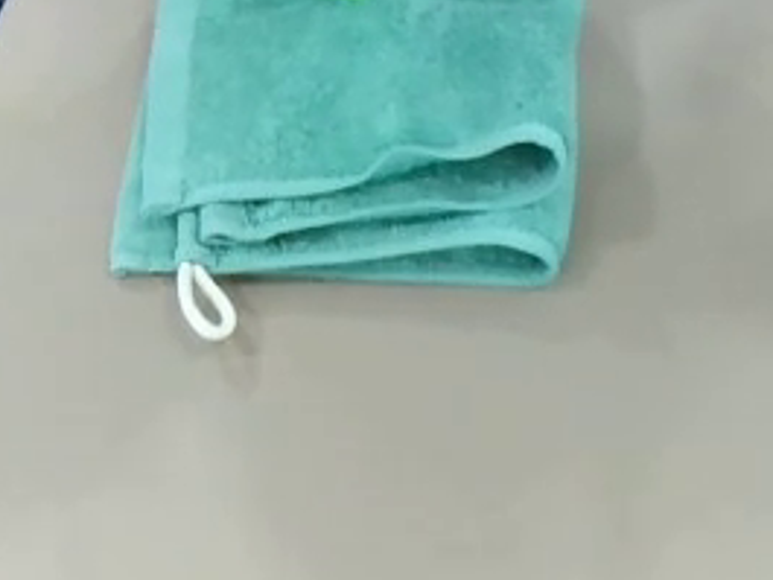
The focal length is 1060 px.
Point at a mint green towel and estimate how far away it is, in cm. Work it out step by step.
Location: (389, 135)
Edge pixels: (146, 93), (575, 108)
Span in pixels = √((575 - 146)² + (108 - 93)²) = 429 px
Real span ≈ 18.0 cm
Distance from the camera = focal length · real span / span in pixels = 1060 · 18.0 / 429 = 44.5 cm
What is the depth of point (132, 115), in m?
0.44
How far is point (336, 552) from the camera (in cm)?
34.6
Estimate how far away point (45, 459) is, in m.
0.36
